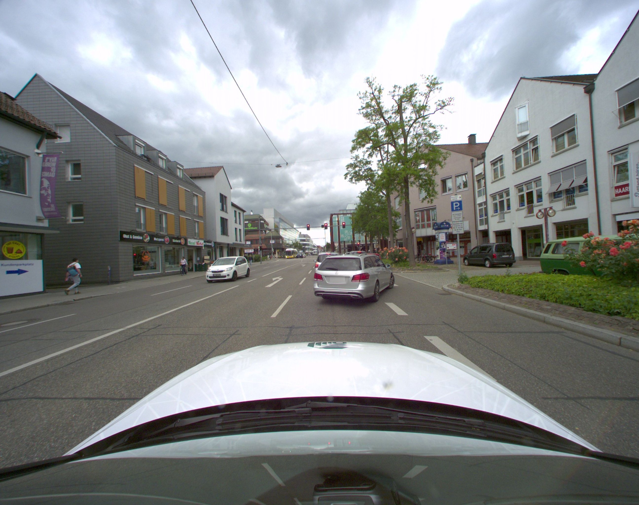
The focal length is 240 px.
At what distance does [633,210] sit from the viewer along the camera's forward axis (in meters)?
13.7

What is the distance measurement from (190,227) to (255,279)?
14.3m

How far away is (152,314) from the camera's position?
6296mm

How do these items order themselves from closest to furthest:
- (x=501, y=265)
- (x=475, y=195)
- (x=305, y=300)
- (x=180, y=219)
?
1. (x=305, y=300)
2. (x=501, y=265)
3. (x=180, y=219)
4. (x=475, y=195)

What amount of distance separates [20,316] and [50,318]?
1.72 meters

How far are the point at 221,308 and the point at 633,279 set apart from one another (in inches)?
400

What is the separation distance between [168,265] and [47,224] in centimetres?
1089

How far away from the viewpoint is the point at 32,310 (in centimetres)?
798

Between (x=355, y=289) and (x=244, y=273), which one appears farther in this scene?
(x=244, y=273)

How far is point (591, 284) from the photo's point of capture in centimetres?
543

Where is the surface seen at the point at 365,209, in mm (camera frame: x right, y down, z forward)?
(5123, -4974, 29193)

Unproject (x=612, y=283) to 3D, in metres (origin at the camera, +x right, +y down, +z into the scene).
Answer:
(6.32, 0.69, 5.23)

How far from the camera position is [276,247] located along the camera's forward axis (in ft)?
259

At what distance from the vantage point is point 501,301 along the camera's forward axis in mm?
6534

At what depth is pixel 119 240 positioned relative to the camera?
15809 millimetres

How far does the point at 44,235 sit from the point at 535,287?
20.5 m

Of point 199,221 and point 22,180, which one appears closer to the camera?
point 22,180

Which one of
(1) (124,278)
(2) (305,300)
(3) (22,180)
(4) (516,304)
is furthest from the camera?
(1) (124,278)

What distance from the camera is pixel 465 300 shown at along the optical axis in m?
7.37

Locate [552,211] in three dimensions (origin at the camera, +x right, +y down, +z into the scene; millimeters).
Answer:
(15589, -2670, 16286)

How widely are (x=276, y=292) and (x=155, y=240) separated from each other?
15252mm

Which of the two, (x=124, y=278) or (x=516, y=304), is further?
(x=124, y=278)

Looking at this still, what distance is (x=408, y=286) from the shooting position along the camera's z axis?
10606mm
